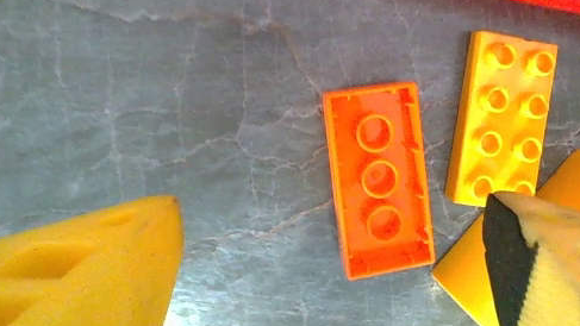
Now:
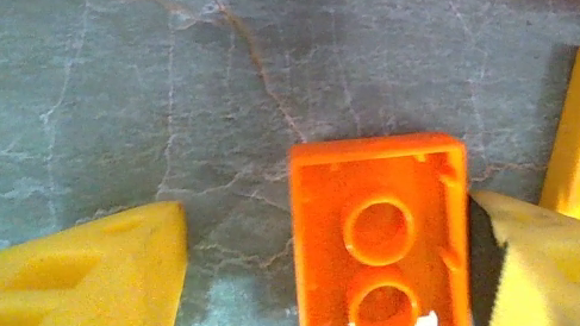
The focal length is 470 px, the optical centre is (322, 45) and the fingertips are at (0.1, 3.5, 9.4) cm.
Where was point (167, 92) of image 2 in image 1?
[242, 69]
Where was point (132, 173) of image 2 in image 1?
[226, 117]
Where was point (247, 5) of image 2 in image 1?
[284, 19]
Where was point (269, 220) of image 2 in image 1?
[303, 141]
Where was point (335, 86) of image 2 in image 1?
[335, 61]
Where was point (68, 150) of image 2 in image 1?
[189, 106]
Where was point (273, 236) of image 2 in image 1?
[306, 150]
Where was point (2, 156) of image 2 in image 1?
[153, 111]
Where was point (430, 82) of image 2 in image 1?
[388, 57]
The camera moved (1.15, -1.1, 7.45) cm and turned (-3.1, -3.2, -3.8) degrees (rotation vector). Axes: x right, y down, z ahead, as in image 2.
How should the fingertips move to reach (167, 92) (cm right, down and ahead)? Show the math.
In image 1: (242, 69)
Lens distortion: small
Without the rotation = (242, 69) rotated by (3.1, 3.2, 3.8) degrees = (268, 39)
Shift in x = 268 - 167 = 101 px
Pixels from centre = 268 - 322 = -54 px
Depth = (focal length * move right - pixels from centre * move ahead) / shift = (470 * 1.15 - (-54) * 7.45) / 101 = (540.5 - (-402.3)) / 101 = 942.8 / 101 = 9.3 cm
Right of the camera = (x - centre x) * depth / focal length = (167 - 322) * 9.3 / 470 = -3.1 cm
Down from the camera = (y - centre y) * depth / focal length = (92 - 45) * 9.3 / 470 = 0.9 cm
Offset = (right, down, depth) - fingertips = (-3.1, 0.9, 9.3) - (0.1, 3.5, 9.4) = (-3.2, -2.6, -0.1) cm
If I closed now, would that point be between the fingertips? no
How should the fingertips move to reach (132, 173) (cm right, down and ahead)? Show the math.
In image 1: (226, 117)
Lens distortion: small
Without the rotation = (226, 117) rotated by (3.1, 3.2, 3.8) degrees = (250, 85)
Shift in x = 250 - 132 = 118 px
Pixels from centre = 250 - 322 = -72 px
Depth = (focal length * move right - pixels from centre * move ahead) / shift = (470 * 1.15 - (-72) * 7.45) / 118 = (540.5 - (-536.4)) / 118 = 1076.9 / 118 = 9.1 cm
Right of the camera = (x - centre x) * depth / focal length = (132 - 322) * 9.1 / 470 = -3.7 cm
Down from the camera = (y - centre y) * depth / focal length = (173 - 45) * 9.1 / 470 = 2.5 cm
Offset = (right, down, depth) - fingertips = (-3.7, 2.5, 9.1) - (0.1, 3.5, 9.4) = (-3.8, -1.0, -0.3) cm
If I closed now, would that point be between the fingertips? maybe
